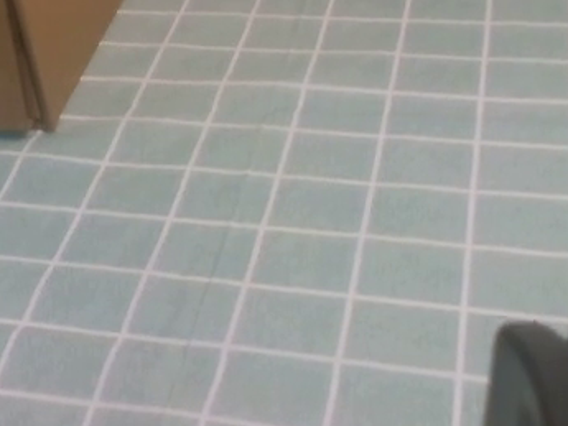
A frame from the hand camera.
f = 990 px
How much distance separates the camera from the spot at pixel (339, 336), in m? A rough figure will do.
Roughly 0.43m
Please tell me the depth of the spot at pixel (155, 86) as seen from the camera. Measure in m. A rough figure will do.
Roughly 0.59m
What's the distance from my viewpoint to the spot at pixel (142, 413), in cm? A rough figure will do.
Roughly 41cm
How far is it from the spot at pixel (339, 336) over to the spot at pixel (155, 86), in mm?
Roughly 229mm
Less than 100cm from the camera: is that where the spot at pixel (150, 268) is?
Yes
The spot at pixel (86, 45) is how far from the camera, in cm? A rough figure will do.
Roughly 61cm
